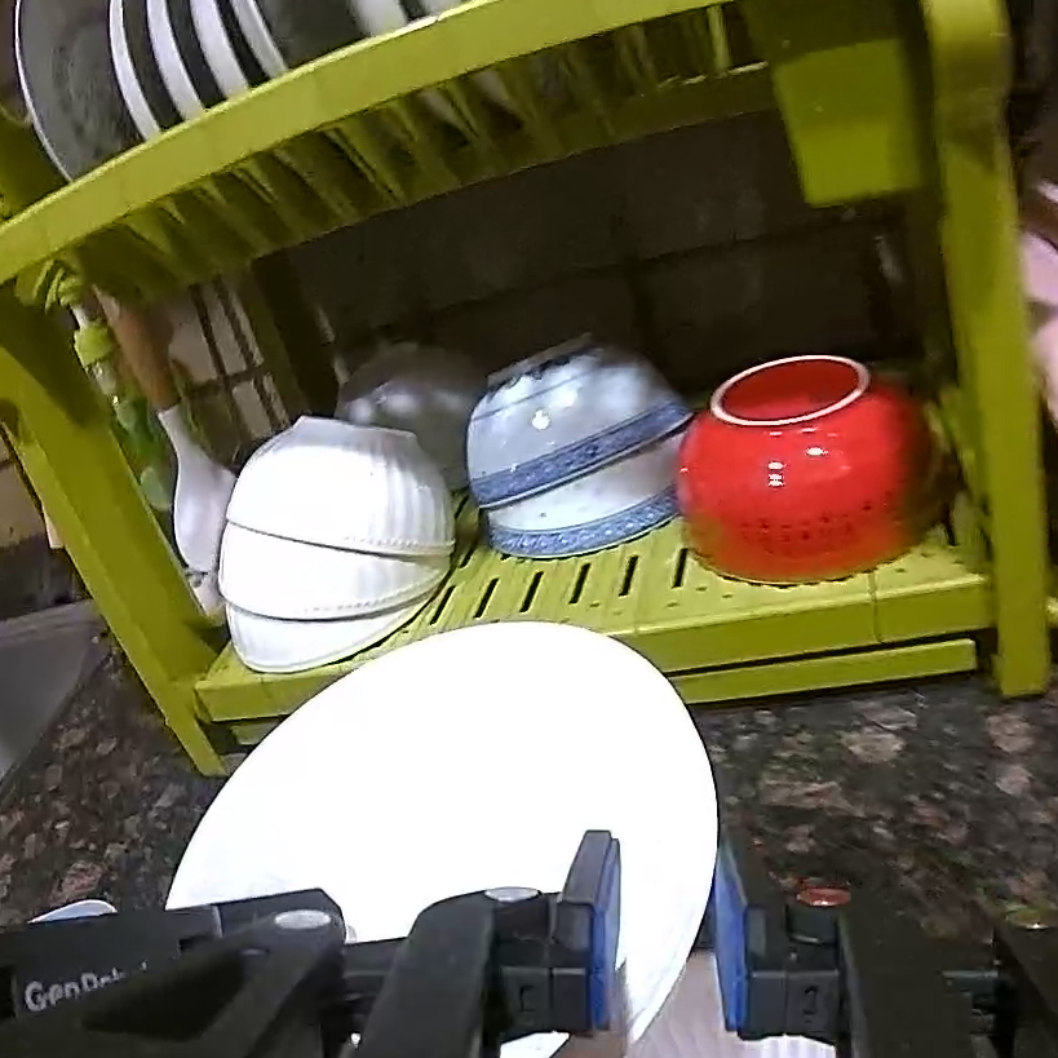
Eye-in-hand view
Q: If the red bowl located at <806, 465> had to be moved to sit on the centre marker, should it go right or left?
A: left
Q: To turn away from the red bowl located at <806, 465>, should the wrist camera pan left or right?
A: left
